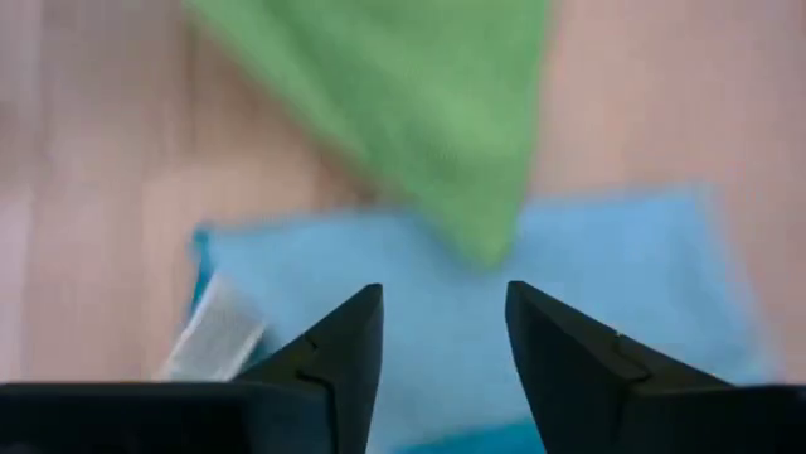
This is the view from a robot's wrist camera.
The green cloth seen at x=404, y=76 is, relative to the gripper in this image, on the left.
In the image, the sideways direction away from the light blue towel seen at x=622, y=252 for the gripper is left.
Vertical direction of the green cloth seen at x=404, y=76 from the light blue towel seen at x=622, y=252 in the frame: up
